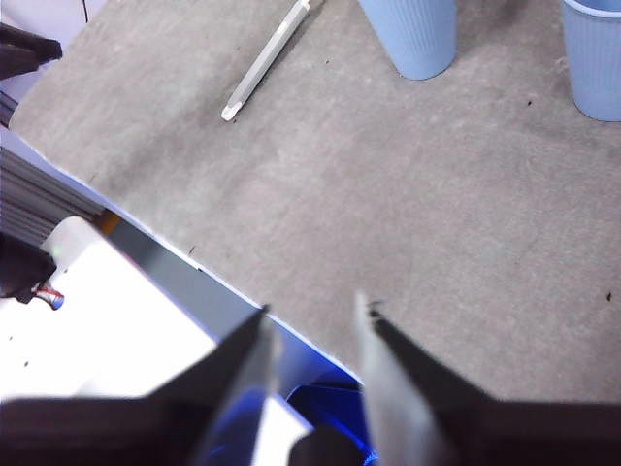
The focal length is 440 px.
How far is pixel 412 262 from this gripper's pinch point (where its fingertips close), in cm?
21.5

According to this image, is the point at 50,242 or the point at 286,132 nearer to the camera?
the point at 286,132

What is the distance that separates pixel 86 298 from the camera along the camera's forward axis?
1.605 feet

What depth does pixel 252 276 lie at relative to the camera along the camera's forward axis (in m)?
0.394

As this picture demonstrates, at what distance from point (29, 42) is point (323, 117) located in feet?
0.874

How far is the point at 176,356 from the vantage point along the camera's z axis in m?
0.404

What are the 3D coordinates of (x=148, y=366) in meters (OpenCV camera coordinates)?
(-0.159, 0.127, 0.413)

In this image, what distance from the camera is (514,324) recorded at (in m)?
0.289

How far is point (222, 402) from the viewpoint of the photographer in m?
0.077

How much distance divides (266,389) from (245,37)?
1.733 ft

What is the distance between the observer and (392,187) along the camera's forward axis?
0.371 metres

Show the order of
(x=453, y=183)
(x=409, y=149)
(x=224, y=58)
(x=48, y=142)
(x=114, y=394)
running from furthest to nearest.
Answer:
(x=48, y=142) → (x=224, y=58) → (x=114, y=394) → (x=409, y=149) → (x=453, y=183)

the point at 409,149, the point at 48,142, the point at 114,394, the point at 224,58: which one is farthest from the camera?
the point at 48,142

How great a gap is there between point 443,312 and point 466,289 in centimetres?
2.2

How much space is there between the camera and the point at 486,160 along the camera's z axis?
0.345 metres

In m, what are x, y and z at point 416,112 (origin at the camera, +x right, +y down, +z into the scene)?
(0.088, -0.107, 0.393)

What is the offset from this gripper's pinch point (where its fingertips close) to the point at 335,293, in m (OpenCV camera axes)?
(0.014, 0.024, 0.219)

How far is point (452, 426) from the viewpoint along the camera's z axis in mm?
64

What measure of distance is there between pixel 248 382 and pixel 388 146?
32.7 centimetres

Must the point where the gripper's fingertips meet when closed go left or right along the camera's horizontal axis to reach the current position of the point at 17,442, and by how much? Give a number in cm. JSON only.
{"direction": "left", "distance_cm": 3.6}

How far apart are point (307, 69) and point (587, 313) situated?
1.161 feet

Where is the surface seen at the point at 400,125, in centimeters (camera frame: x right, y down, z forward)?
(7.4, -9.5, 39.4)

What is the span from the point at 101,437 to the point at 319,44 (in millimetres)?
492

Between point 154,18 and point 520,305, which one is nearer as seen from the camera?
point 520,305

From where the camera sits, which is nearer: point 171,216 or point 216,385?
point 216,385

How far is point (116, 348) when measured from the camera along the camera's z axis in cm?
43.9

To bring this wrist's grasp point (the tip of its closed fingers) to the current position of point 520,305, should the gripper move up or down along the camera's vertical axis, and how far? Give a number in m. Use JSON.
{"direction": "down", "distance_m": 0.023}
